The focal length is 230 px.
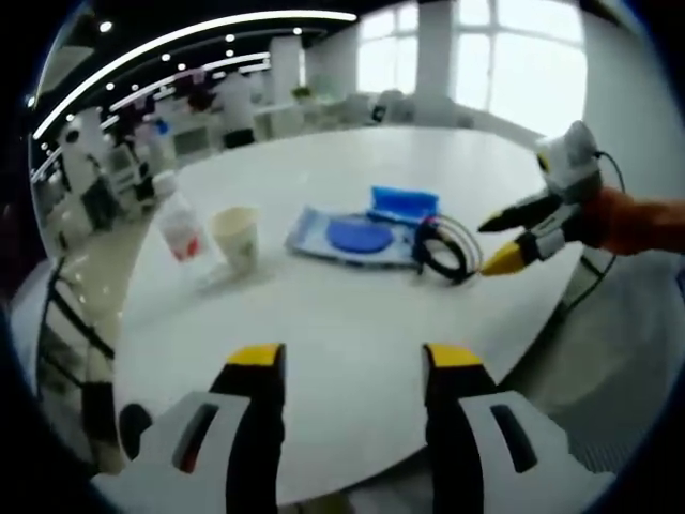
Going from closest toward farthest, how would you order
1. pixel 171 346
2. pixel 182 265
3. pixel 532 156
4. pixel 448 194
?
pixel 171 346
pixel 182 265
pixel 448 194
pixel 532 156

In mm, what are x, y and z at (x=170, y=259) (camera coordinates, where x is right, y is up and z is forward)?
(-345, -15, 336)

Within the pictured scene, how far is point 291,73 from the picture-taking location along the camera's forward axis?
403.4cm

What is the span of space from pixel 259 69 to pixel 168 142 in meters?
4.14

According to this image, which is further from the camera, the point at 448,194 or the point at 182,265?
the point at 448,194

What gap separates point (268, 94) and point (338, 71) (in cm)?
182.1

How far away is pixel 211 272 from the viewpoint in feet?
0.96

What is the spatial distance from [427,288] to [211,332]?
11.63 inches

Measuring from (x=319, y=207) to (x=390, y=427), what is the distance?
0.41m

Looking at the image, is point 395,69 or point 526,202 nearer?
point 526,202

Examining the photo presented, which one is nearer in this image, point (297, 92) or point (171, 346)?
point (171, 346)

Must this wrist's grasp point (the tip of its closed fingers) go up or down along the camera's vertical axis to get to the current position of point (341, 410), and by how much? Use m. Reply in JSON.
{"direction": "down", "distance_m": 0.103}

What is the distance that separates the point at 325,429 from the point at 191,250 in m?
0.26

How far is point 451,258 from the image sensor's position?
348 mm

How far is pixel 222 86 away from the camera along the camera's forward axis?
171.0 cm

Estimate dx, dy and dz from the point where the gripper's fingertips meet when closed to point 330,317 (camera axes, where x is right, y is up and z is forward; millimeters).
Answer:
(-23, -29, 143)

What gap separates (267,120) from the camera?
2729 millimetres

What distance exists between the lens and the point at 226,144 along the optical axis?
222.4cm

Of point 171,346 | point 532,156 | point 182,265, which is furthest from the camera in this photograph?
point 532,156

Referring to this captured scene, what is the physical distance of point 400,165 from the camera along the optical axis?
2.207ft

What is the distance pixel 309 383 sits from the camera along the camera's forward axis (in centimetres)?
20.3

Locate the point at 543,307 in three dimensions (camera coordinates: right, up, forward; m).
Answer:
(0.304, -0.089, 0.258)

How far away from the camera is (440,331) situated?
0.818ft

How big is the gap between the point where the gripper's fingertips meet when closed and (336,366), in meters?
0.12

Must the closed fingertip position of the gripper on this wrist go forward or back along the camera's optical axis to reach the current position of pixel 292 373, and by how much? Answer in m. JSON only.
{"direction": "forward", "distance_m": 0.087}

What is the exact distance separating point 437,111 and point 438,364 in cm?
181.8

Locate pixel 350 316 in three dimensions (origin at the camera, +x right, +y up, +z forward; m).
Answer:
(-0.001, -0.078, 0.269)
